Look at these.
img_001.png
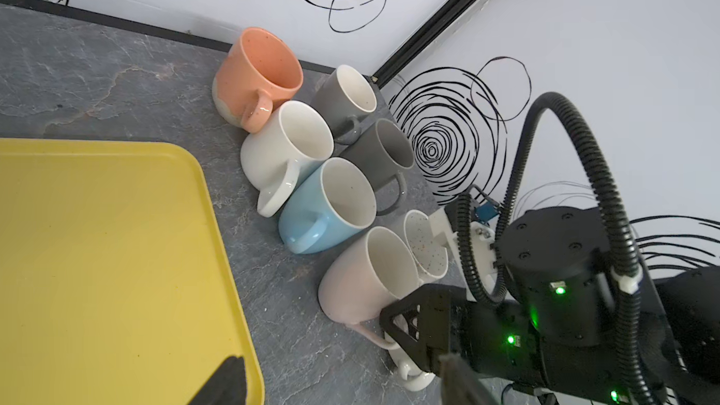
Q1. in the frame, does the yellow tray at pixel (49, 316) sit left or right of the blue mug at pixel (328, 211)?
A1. left

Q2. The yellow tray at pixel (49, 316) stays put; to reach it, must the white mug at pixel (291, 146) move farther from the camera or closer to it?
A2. closer

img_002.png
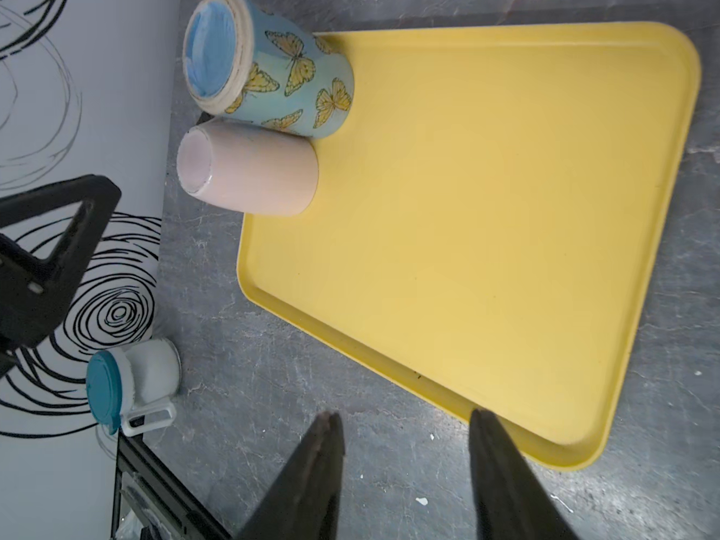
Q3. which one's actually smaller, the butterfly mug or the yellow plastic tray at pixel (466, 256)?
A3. butterfly mug

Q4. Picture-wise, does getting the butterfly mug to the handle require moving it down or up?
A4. down

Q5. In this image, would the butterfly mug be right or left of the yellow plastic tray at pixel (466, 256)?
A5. left

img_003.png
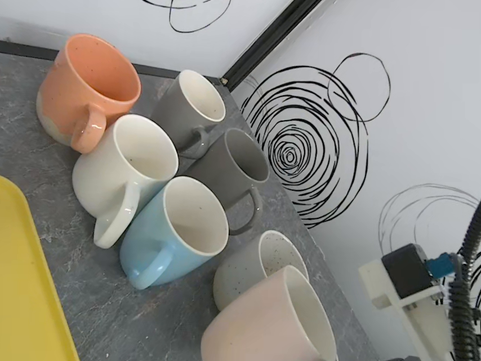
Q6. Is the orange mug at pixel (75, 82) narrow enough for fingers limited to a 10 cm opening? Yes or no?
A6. yes

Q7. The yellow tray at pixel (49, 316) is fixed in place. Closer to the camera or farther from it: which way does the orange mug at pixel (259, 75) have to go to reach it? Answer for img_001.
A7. closer

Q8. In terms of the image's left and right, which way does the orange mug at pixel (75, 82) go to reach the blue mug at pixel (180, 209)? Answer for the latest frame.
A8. right

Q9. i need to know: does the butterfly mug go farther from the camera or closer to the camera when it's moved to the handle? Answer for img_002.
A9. farther

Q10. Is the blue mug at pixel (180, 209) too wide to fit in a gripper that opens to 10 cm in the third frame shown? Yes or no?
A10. no

